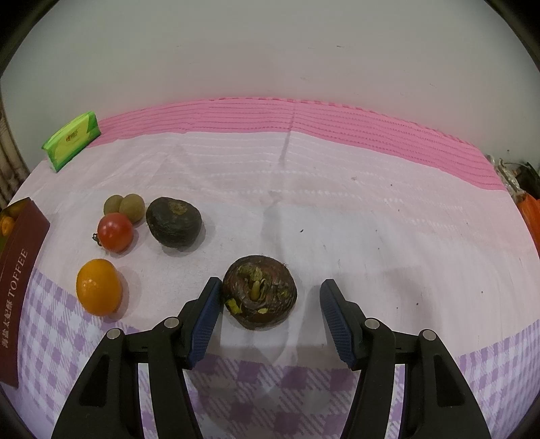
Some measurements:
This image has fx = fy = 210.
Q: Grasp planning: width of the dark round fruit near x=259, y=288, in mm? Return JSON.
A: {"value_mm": 39}
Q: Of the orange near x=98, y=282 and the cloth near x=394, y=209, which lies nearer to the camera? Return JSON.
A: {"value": "orange"}
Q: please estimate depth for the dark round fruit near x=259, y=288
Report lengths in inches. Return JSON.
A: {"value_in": 3.9}
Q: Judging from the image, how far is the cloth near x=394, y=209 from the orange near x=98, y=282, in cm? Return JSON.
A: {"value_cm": 23.6}
